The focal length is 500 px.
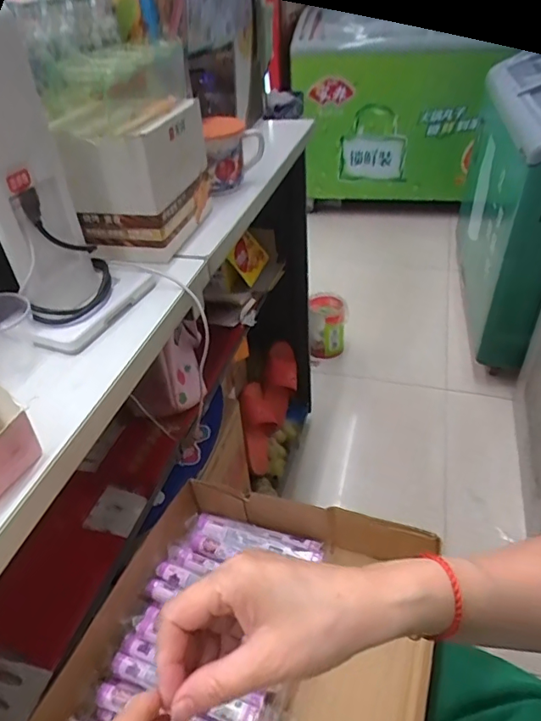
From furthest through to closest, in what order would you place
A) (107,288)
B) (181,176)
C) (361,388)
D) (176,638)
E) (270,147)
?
(361,388) → (270,147) → (181,176) → (107,288) → (176,638)

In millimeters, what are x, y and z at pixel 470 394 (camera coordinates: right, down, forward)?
(724, 124, 1829)

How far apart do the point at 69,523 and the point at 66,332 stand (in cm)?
34.8

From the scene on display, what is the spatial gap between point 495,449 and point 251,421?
0.759m

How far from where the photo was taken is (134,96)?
60.8cm

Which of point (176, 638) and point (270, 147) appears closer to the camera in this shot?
point (176, 638)

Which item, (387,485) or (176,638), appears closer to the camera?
(176,638)

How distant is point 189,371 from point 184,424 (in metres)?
0.106

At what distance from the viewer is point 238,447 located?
1.193 meters

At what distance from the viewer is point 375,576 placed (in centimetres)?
27.5

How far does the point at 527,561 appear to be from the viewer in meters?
0.300

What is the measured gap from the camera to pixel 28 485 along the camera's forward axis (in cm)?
34.8

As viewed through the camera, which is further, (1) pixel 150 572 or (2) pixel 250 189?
(2) pixel 250 189

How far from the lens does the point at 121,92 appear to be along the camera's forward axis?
1.952 ft

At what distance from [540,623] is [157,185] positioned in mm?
491

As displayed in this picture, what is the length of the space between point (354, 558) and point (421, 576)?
27.8cm

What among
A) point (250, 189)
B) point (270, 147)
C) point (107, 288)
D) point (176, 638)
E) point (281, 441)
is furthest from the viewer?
point (281, 441)

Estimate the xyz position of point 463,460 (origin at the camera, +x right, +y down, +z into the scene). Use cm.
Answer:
(58.1, 30.0, 152.0)

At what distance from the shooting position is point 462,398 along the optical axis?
1.809 metres

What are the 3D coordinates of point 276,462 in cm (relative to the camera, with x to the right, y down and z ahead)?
(1.7, 27.9, 137.7)

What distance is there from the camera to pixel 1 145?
398 mm

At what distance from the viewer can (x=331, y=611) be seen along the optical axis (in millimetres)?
254

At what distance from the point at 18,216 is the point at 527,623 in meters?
0.475
